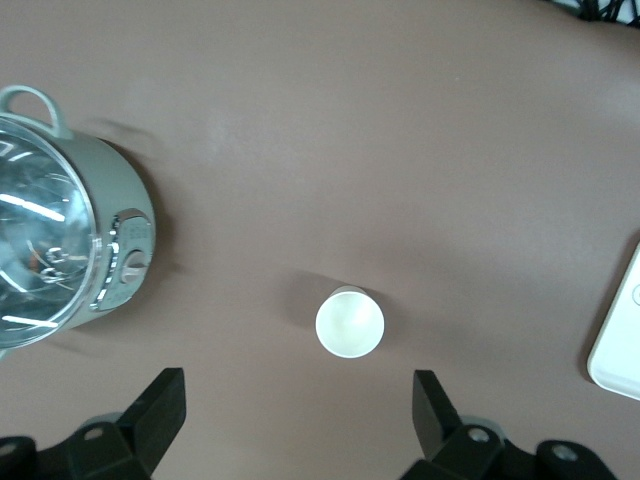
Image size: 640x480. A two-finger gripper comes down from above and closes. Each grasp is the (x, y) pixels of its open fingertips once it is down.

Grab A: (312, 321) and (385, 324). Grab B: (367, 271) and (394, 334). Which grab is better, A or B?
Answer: A

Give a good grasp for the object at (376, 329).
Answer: [[311, 317], [386, 314]]

